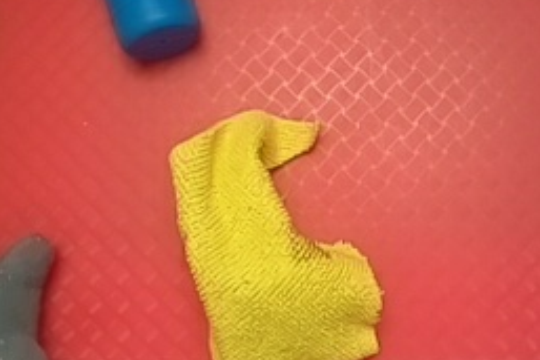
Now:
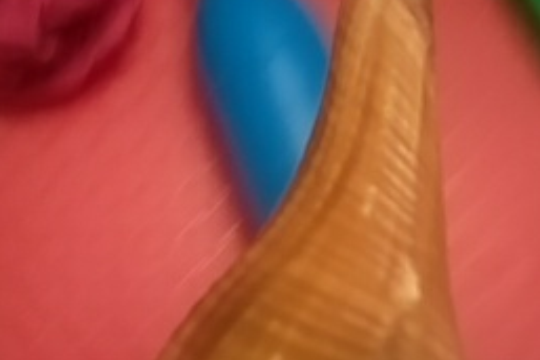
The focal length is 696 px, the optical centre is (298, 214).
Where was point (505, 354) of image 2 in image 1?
[272, 93]
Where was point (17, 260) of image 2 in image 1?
out of view
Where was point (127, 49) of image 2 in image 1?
out of view
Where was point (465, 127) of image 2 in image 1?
out of view
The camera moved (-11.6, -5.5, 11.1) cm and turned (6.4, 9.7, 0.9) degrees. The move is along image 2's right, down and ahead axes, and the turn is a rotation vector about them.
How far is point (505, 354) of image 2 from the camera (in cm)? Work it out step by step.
Same point in image 1: (272, 93)
Lens distortion: small
Without the rotation = (272, 93) rotated by (-6.4, -9.7, -0.9) degrees = (152, 172)
Parallax in x = 152 - 505 = -353 px
Pixels from centre = 152 - 298 = -146 px
Depth = (focal length * move right - pixels from centre * move ahead) / parallax = (696 * (-11.6) - (-146) * 11.1) / (-353) = (-8073.6 - (-1620.6)) / (-353) = -6453 / (-353) = 18.3 cm
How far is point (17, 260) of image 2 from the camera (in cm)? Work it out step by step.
Same point in image 1: out of view, so can't triangulate
Depth by eye: about 17.1 cm
